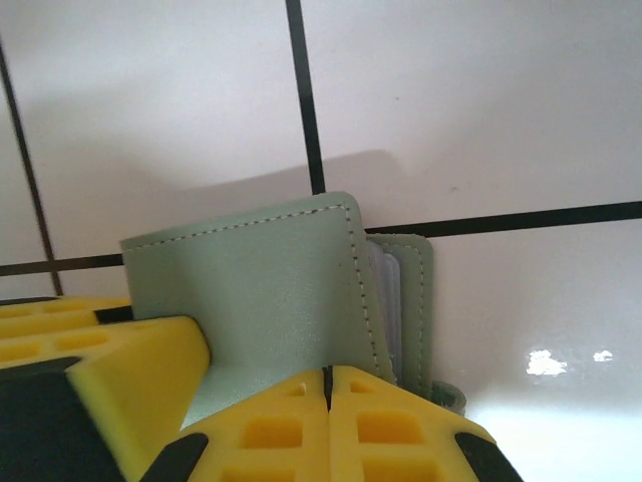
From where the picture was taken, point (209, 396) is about 4.4 inches away.
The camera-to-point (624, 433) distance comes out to 3.9 inches.
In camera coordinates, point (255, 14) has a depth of 4.0 inches.
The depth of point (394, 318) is 3.9 inches.
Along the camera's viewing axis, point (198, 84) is 4.3 inches out.
